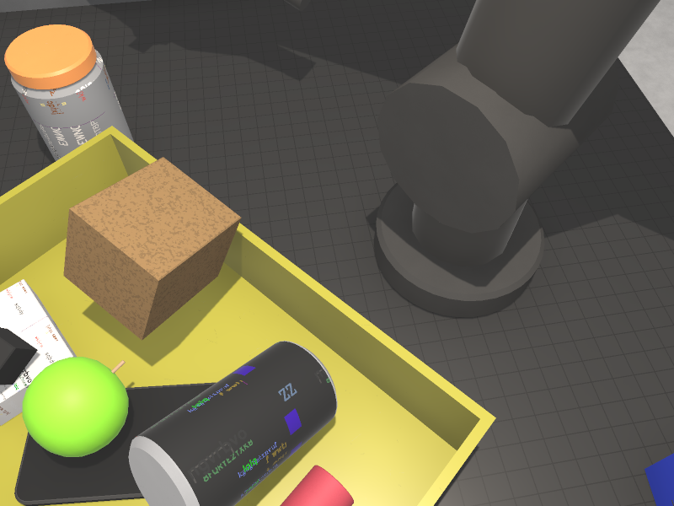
How far into the scene is the can at (235, 430), counting from the camera (centimeters)? Just the number.

32.7

Okay, the spot at pixel (136, 371) versus the box at (147, 244): which one's closer to the camera?

box at (147, 244)

How far from the camera would you say the jar at (64, 87) is (centimeters)? Just the number.

45.2

Looking at this photo, is the spot at pixel (396, 331) or the spot at pixel (291, 447) farther from where the picture was taken?

spot at pixel (396, 331)

Where along the depth axis is the spot at pixel (279, 418), counting from the camera (centimeters)? Just the number.

34.5

The can at (235, 430) is how far from the box at (147, 244) (centimeters)? Just the number.

12.4

How far is the jar at (64, 87) located from the spot at pixel (279, 418) (centimeters)? Just the number.

31.2

What's the range from the camera to the spot at pixel (455, 176) (centimeters)? Just the number.

35.7

